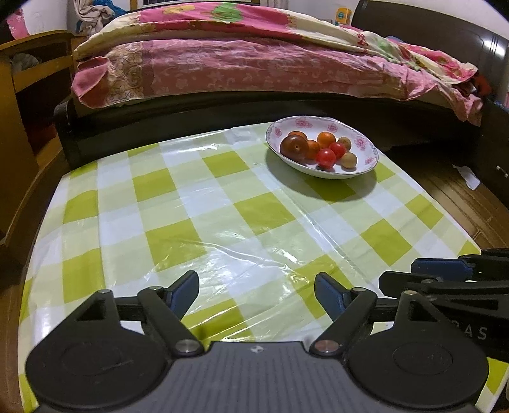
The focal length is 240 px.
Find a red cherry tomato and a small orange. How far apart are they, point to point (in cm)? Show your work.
Red cherry tomato: pixel (326, 158), depth ≈ 32.0 cm
Small orange: pixel (326, 138), depth ≈ 36.2 cm
Difference in the image plane ≈ 4.9 cm
Depth difference = 36.2 − 32.0 = 4.2 cm
Distance = √(difference in the image plane² + depth difference²) = √(4.9² + 4.2²) = 6.5 cm
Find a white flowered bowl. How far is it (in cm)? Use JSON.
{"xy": [311, 125], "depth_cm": 40.6}
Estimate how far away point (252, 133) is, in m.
0.397
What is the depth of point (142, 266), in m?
0.214
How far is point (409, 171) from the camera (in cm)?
87.0
